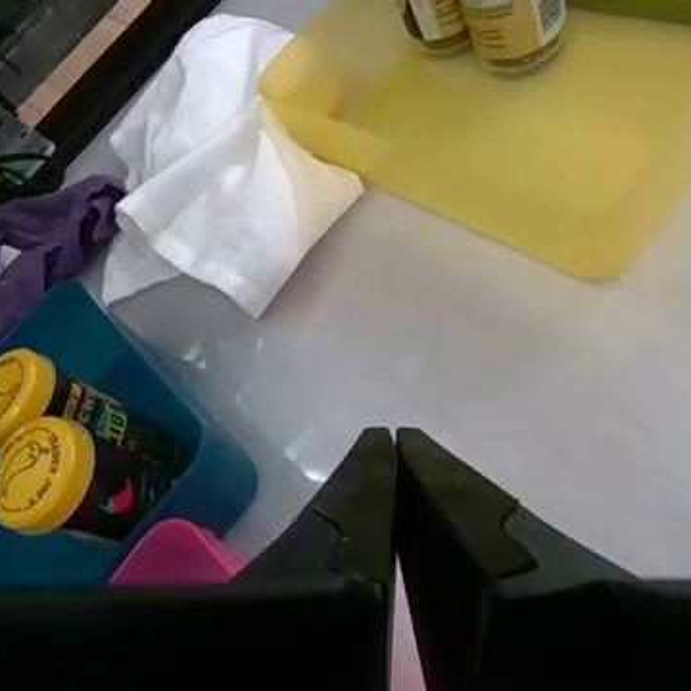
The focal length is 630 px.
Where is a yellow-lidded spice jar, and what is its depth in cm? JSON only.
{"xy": [66, 480], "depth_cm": 25.5}
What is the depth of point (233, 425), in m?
0.374
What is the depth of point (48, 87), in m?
0.693
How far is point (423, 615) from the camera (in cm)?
8.4
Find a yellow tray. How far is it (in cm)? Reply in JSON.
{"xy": [555, 154], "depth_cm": 36.2}
